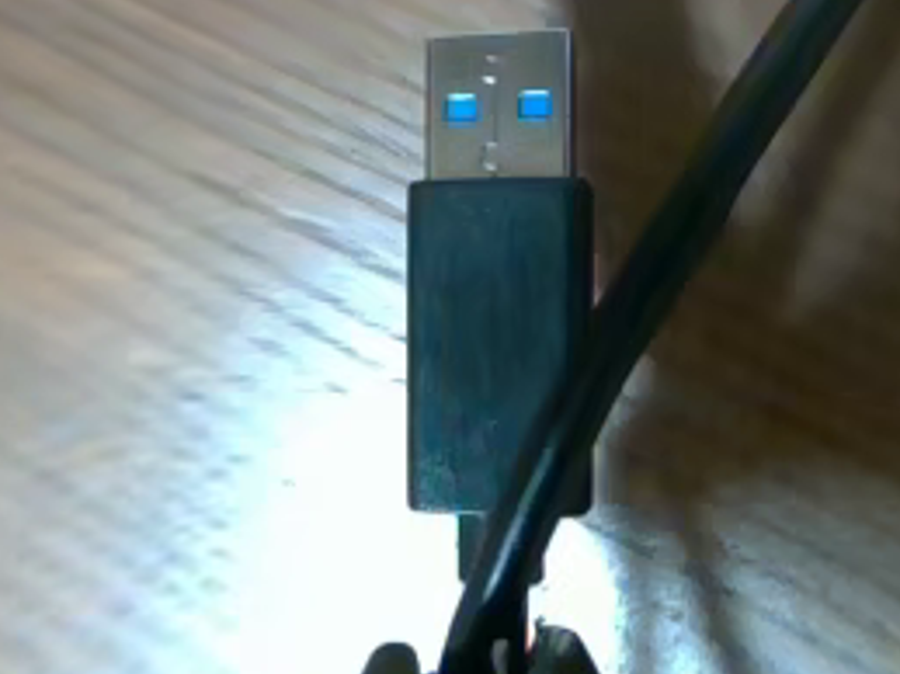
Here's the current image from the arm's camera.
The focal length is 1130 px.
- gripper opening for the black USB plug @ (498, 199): 1.4 cm
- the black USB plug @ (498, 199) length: 3.6 cm
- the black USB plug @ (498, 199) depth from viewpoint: 8.8 cm
